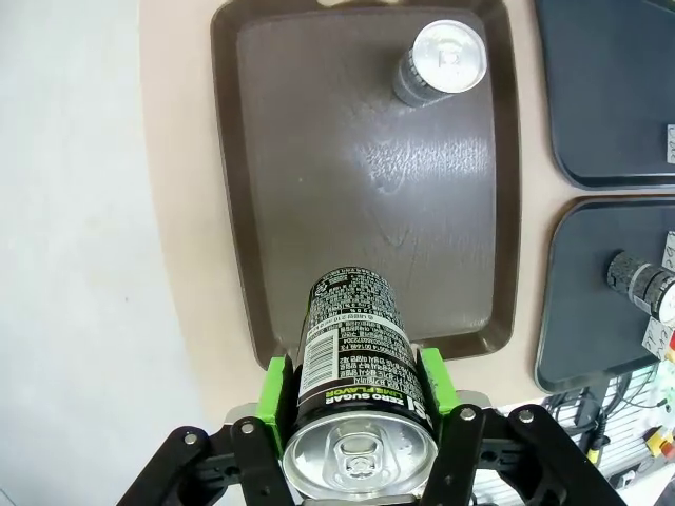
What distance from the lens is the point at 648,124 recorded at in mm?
345

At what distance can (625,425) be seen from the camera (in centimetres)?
68.8

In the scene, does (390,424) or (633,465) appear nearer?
(390,424)

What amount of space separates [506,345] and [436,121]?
0.280 m

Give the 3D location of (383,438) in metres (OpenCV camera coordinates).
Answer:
(0.015, 0.057, 0.111)

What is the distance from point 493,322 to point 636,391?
625mm

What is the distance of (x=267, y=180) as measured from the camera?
36.8cm

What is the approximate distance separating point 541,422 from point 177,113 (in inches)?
15.39

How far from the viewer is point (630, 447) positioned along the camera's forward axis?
717 mm

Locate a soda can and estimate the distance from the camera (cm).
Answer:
[353,337], 14.7 cm

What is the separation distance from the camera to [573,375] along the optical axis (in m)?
0.452

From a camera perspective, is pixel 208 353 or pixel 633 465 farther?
pixel 633 465

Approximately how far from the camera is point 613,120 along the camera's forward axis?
0.347 m

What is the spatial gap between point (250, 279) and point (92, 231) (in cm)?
33.2

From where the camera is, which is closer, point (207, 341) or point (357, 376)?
point (357, 376)

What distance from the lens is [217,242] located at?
390mm

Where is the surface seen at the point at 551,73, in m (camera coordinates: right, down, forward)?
(0.231, -0.200, 0.334)

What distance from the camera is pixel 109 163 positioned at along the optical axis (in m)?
0.465
